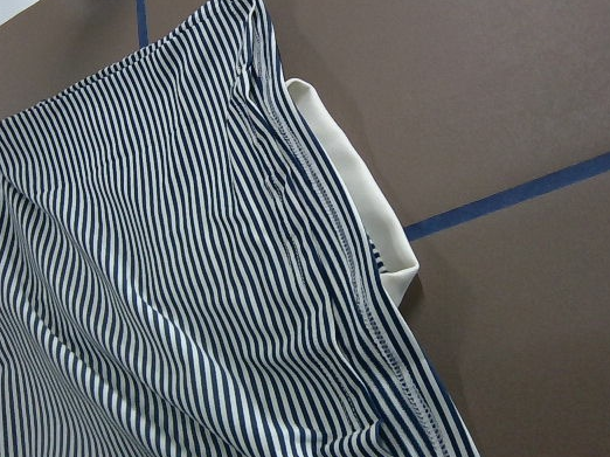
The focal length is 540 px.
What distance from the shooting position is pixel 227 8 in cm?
43.8

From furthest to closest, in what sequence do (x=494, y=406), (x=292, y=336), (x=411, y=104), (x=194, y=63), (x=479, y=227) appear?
(x=194, y=63) > (x=411, y=104) > (x=292, y=336) > (x=479, y=227) > (x=494, y=406)

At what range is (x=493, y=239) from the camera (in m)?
0.305

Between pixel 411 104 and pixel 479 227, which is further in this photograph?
pixel 411 104

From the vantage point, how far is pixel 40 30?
0.569 m

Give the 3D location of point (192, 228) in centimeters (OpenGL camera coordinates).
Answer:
(-8.2, 0.0, -39.2)

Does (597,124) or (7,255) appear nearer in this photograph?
(597,124)

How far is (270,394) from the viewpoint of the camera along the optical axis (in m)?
0.331

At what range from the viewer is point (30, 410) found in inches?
16.05

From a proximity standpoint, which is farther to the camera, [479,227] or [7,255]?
[7,255]

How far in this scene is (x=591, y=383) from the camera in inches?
10.40

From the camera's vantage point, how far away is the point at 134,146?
44.7 cm

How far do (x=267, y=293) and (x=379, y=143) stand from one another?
12.4 centimetres

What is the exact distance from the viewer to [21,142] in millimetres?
486

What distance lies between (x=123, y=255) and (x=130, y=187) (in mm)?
54

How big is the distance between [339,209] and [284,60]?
148 mm

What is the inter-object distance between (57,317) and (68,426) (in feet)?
0.264

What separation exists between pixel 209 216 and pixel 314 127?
0.330 feet

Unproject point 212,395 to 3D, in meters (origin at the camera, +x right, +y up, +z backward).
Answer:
(-0.055, -0.100, -0.327)

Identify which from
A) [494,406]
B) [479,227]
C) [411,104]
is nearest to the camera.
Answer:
[494,406]

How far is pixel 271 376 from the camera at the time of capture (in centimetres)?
33.6

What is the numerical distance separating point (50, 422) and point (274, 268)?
0.204 m

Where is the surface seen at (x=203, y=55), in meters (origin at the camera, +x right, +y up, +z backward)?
(-0.083, 0.142, -0.438)
